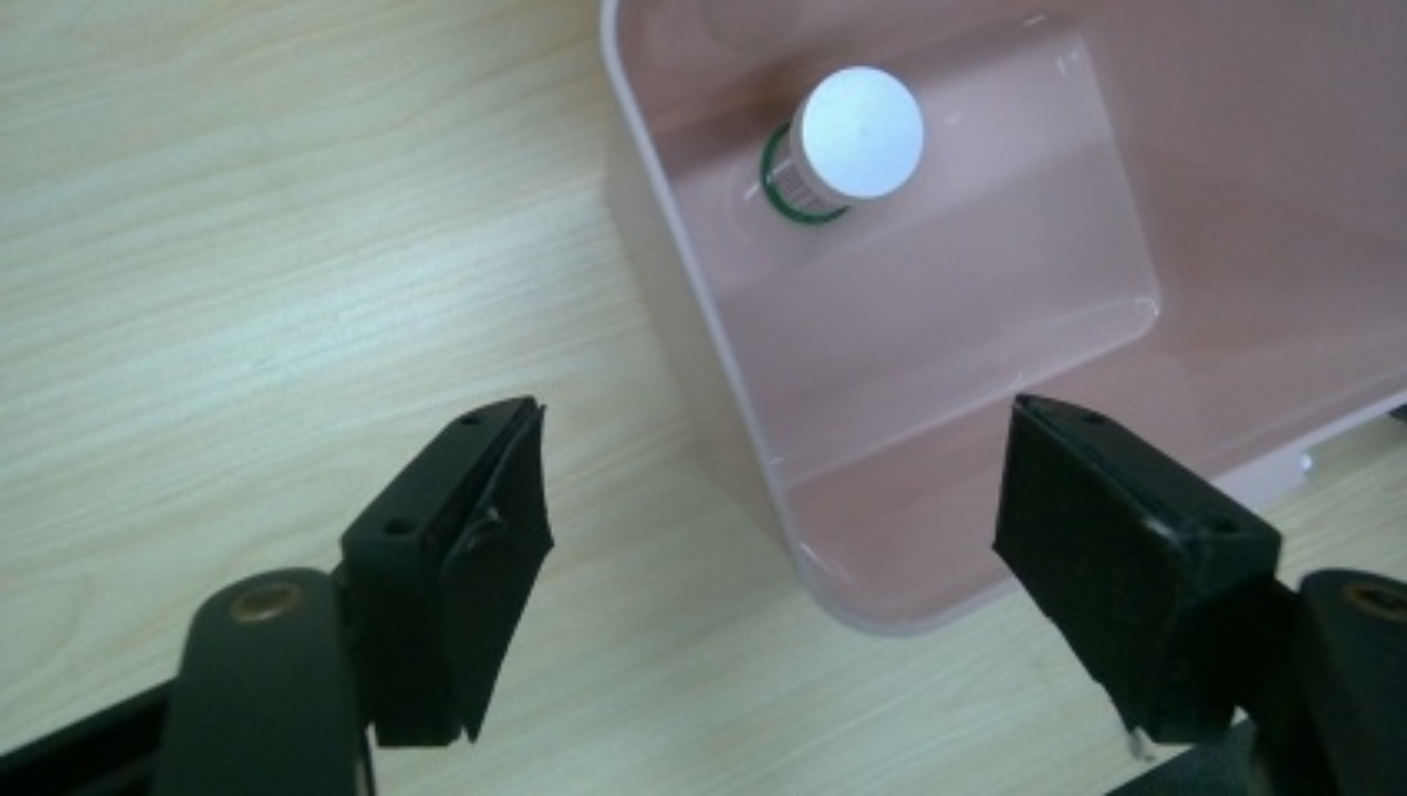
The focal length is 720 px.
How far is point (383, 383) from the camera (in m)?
0.254
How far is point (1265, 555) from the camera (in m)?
0.066
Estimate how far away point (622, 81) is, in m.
0.139
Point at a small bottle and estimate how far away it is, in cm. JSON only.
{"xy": [841, 154], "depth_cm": 22.1}
